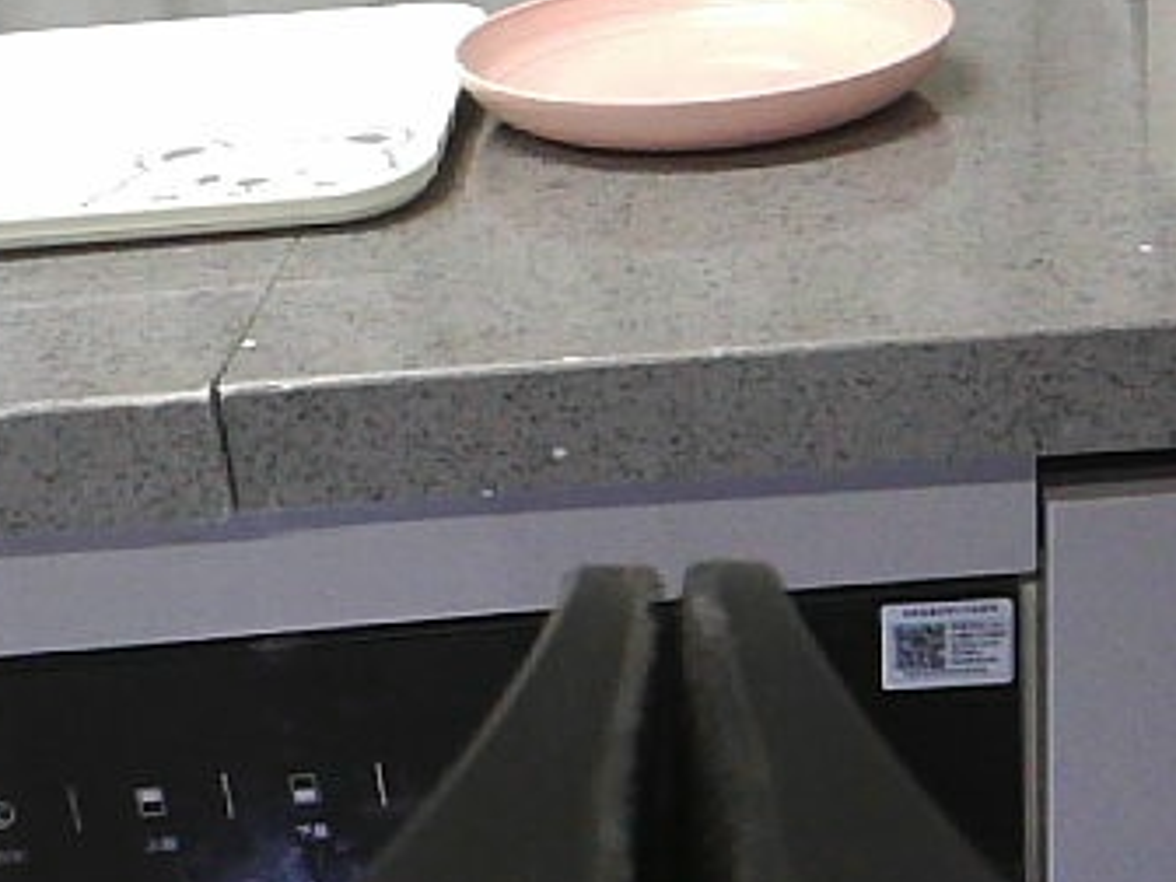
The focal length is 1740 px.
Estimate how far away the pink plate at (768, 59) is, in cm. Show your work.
Actual size: about 19.2 cm
Opposite edges: (460, 59), (936, 59)
Size in the image = 936 - 460 = 476 px
Distance = focal length * actual size / size in the image = 1740 * 19.2 / 476 = 70.2 cm
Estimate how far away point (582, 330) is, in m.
0.490
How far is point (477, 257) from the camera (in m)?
0.550
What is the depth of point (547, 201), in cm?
59.2
